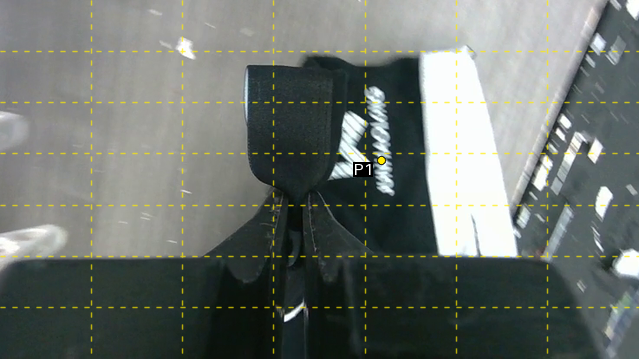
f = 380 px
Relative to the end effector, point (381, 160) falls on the right.
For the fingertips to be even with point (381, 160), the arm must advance 3.7 cm.
